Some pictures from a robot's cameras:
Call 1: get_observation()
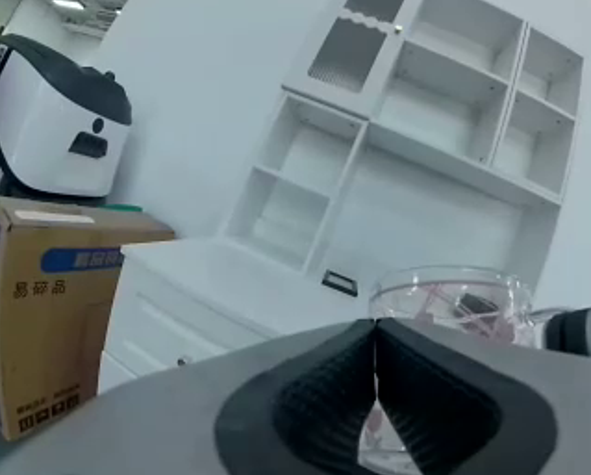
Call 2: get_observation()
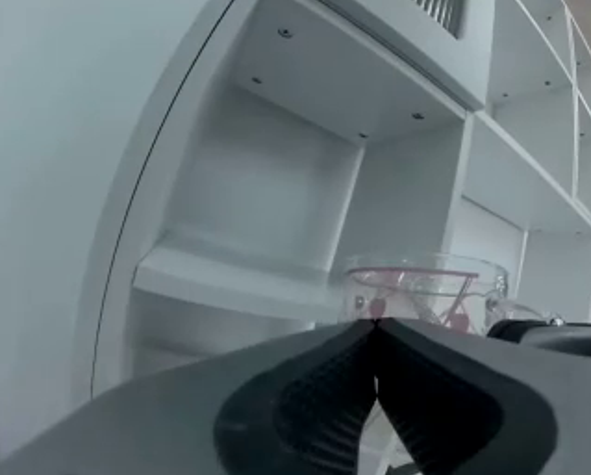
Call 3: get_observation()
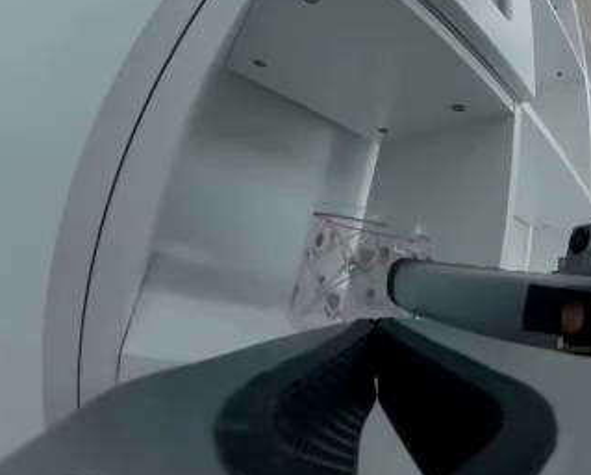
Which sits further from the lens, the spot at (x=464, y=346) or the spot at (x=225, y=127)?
The spot at (x=225, y=127) is more distant.
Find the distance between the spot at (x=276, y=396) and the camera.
64 millimetres or so.
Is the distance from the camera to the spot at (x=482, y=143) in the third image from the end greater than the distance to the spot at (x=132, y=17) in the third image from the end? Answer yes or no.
no
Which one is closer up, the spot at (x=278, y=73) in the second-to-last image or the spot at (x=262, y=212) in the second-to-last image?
The spot at (x=278, y=73) in the second-to-last image is nearer the lens.
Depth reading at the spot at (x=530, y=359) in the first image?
About 58 millimetres.
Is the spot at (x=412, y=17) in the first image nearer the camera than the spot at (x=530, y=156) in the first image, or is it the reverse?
The spot at (x=412, y=17) in the first image.
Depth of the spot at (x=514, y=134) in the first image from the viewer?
That's 838 millimetres.
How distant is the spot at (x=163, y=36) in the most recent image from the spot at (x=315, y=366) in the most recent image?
Somewhere around 132 millimetres.
